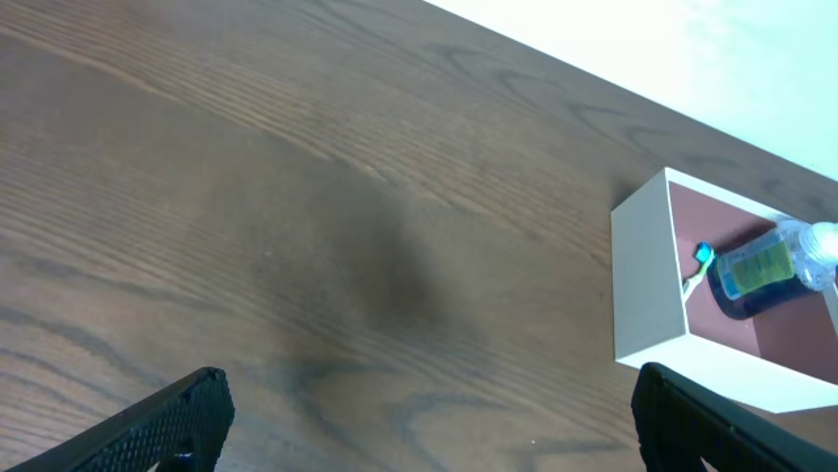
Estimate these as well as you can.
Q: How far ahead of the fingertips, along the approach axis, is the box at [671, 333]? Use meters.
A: 0.218 m
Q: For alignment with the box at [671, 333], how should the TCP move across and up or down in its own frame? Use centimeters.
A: 21.3 cm to the right, 16.2 cm down
